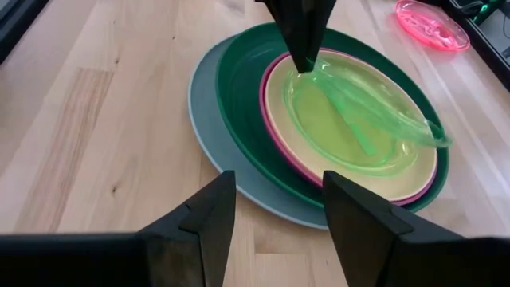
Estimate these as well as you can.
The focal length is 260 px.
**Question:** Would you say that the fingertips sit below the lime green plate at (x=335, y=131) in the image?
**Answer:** yep

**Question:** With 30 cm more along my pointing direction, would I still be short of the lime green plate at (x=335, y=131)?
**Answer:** nope

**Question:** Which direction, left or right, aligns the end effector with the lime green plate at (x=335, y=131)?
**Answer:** right

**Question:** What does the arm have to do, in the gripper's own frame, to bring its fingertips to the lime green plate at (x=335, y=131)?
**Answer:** right: 7.0 cm; down: 2.4 cm; forward: 15.4 cm

